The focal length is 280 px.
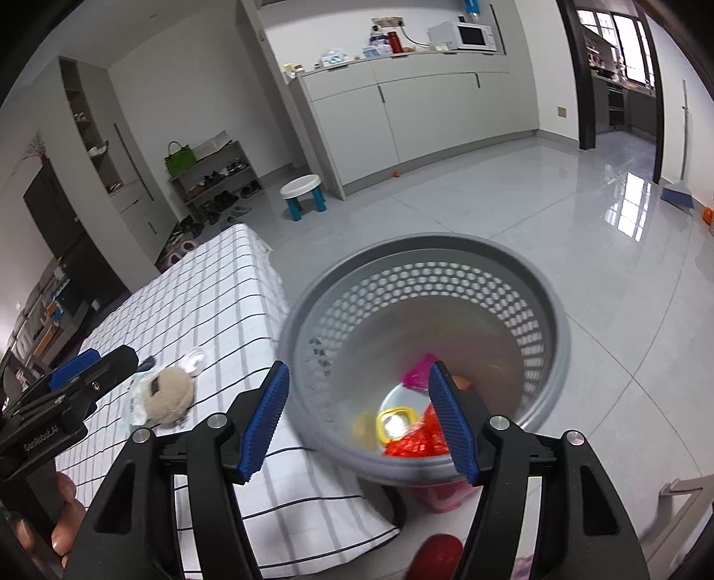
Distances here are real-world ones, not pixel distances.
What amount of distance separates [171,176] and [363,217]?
2.341 metres

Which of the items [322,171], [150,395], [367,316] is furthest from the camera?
[322,171]

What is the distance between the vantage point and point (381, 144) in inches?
57.98

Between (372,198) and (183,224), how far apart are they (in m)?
2.165

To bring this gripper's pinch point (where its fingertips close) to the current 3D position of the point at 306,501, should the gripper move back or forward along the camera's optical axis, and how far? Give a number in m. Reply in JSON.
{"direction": "forward", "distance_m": 0.033}

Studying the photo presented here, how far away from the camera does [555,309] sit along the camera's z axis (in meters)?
0.184

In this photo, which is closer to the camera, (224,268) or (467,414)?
(467,414)

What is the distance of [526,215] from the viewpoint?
3.390ft

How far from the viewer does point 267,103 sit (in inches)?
85.40

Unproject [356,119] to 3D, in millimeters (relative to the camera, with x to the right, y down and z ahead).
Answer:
(-10, -1065, 1319)

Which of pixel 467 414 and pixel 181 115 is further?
pixel 181 115

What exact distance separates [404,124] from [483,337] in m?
1.615

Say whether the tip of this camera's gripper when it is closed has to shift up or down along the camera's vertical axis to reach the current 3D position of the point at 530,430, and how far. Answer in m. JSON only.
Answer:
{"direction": "down", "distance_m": 0.043}

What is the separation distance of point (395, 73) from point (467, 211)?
980 mm

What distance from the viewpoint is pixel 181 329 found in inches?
14.47

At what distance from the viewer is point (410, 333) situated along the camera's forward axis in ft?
1.315

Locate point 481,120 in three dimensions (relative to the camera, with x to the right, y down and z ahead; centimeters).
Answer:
(92.6, -138.8, 156.9)

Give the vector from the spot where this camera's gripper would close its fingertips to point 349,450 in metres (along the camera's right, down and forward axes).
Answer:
(-0.007, 0.058, 0.031)

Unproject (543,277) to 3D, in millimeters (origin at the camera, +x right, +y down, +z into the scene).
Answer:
(171, -25, 212)

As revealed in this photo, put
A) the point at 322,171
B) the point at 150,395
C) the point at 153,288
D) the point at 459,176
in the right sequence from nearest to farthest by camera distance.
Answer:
1. the point at 150,395
2. the point at 153,288
3. the point at 459,176
4. the point at 322,171

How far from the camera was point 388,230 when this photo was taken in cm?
122.6

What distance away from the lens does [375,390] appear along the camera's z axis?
17.04 inches

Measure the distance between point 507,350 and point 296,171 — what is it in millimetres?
2838

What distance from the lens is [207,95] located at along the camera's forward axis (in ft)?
6.003

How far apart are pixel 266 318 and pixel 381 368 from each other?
19.6cm

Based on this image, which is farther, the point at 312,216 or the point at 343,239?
the point at 312,216

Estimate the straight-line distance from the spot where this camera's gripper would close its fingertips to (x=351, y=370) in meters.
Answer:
0.242
